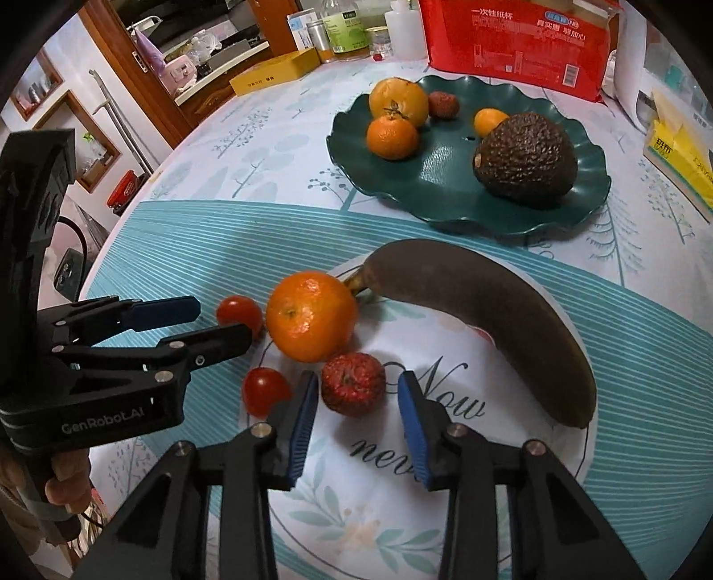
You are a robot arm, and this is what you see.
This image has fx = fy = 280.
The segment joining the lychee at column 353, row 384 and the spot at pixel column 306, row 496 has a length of 7.2cm.
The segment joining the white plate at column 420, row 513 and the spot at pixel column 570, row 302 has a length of 14.2cm.
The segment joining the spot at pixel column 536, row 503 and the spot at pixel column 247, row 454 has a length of 7.8cm.
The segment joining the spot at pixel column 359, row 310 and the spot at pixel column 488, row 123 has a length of 17.7cm.
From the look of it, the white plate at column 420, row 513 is 10.3cm from the camera.
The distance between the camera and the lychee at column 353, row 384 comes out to 11.2cm.
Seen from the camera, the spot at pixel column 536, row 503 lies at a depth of 4.2cm.
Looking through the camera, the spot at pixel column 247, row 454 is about 6.5cm away.
